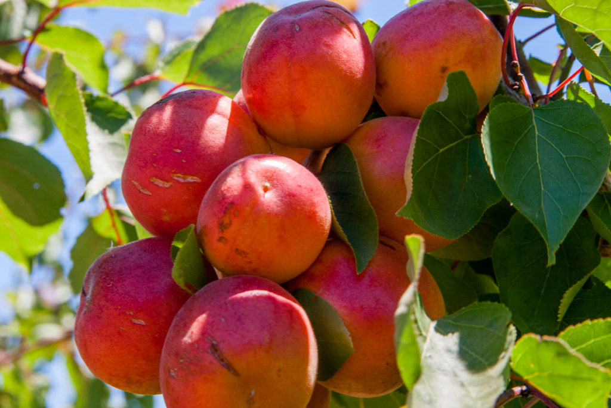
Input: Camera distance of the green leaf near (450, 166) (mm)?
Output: 283
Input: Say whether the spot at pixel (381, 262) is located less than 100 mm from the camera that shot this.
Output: no
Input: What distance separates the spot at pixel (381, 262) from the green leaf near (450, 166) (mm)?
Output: 37
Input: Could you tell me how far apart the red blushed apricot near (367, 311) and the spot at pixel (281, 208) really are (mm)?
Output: 40
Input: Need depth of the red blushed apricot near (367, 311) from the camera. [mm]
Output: 266
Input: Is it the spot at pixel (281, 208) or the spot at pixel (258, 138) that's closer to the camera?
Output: spot at pixel (281, 208)
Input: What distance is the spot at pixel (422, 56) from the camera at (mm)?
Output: 302
